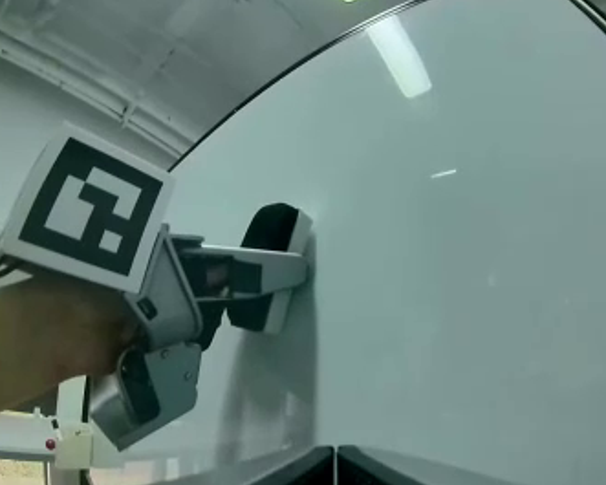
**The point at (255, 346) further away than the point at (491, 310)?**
Yes.

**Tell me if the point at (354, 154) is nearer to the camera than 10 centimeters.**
No.

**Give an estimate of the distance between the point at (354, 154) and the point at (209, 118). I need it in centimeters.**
267.1 centimeters.

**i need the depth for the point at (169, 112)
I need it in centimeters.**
183.9 centimeters.

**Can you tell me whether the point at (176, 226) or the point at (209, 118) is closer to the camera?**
The point at (176, 226).

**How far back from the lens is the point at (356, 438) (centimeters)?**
15.1 centimeters.

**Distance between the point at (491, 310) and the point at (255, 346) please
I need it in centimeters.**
20.1 centimeters.

